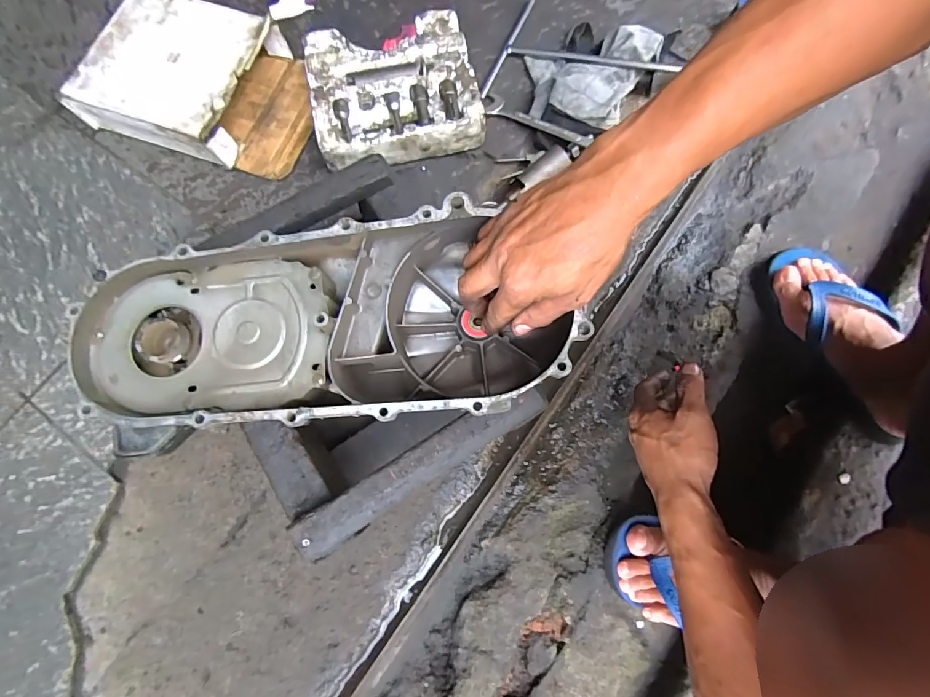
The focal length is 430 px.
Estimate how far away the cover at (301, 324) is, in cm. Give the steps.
Edges: (84, 413), (581, 314)
Physical size ≈ 42.6 cm
Apparent size = √((581 - 84)² + (413 - 314)²) = 507 px
Depth = focal length · physical size / apparent size = 430 · 42.6 / 507 = 36.1 cm
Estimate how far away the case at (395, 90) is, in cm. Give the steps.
Edges: (310, 105), (475, 76)
Physical size ≈ 22.8 cm
Apparent size = √((475 - 310)² + (105 - 76)²) = 168 px
Depth = focal length · physical size / apparent size = 430 · 22.8 / 168 = 58.4 cm
